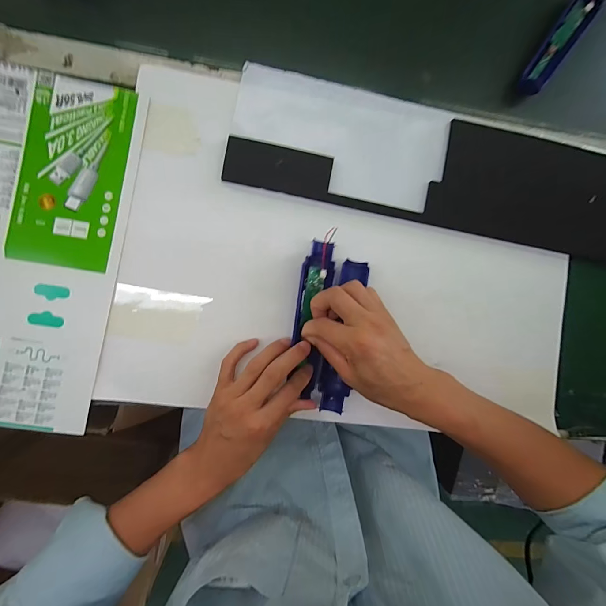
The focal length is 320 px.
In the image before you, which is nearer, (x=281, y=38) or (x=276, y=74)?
(x=276, y=74)

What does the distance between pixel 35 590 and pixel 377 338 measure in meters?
0.358

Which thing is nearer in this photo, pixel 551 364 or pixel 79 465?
pixel 551 364

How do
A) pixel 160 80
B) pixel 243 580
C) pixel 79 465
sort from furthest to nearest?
pixel 79 465
pixel 160 80
pixel 243 580

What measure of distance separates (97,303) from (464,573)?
1.308 feet

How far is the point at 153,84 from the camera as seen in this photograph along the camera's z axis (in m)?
0.352

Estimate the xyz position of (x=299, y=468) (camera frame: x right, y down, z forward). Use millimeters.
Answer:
(-4, 203, 410)

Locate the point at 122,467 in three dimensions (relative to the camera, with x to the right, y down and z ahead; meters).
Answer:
(-0.349, 0.316, 0.642)

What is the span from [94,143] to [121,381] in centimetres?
25.9

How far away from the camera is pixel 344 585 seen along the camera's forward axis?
0.268m

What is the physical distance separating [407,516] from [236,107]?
0.454 metres

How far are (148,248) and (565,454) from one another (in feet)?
1.525

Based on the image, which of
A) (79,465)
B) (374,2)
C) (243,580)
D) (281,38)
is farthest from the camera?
(79,465)

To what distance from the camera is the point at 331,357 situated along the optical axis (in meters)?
0.330

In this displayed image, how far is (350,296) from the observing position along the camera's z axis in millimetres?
310

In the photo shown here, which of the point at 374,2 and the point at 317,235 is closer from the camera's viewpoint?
the point at 317,235

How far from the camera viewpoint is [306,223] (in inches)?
14.47

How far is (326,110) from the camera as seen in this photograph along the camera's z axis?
0.366m

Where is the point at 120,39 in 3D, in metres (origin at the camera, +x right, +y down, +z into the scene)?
(-0.234, -0.340, 0.402)

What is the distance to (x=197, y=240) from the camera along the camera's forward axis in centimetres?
35.8

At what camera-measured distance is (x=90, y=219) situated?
34.5 centimetres

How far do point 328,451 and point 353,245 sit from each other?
254 mm

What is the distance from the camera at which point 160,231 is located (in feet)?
1.149
